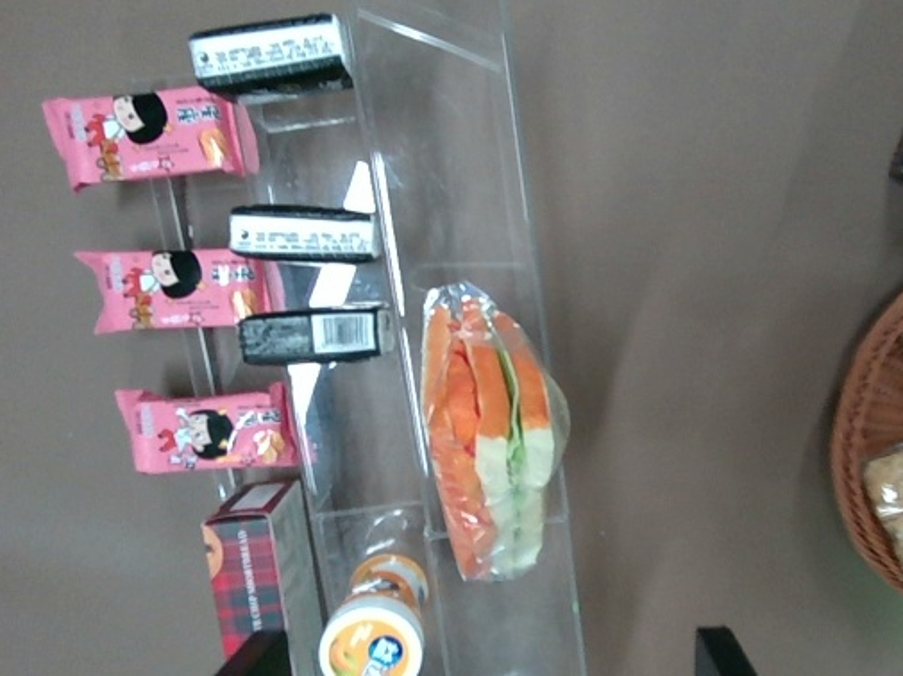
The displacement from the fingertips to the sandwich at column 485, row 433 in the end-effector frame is 0.013m to the left, 0.025m up and 0.114m forward.
